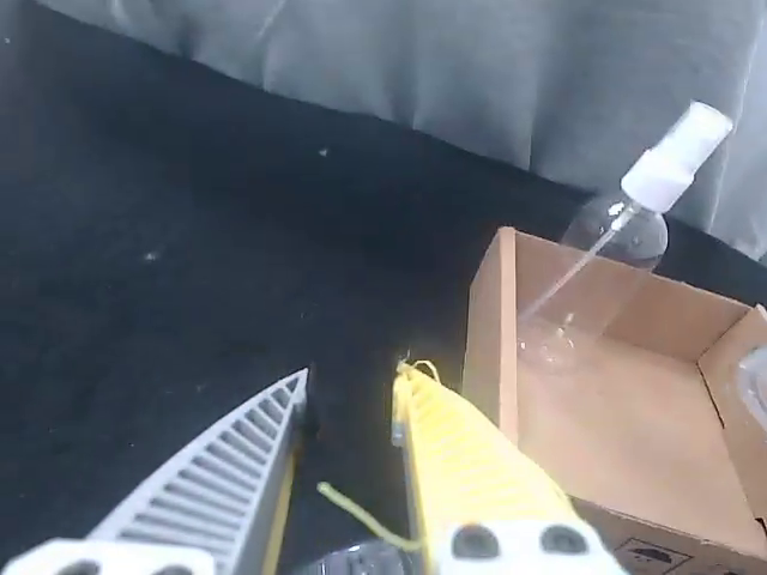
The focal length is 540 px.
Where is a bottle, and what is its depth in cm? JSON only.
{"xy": [621, 228], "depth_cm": 24.1}
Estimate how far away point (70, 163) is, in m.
0.345
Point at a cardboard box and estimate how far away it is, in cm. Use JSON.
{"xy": [648, 436], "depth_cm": 28.2}
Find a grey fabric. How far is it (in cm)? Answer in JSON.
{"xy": [557, 89], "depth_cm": 39.9}
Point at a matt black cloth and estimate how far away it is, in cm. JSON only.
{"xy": [211, 236], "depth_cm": 32.8}
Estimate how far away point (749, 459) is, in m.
0.271
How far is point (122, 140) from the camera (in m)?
0.376
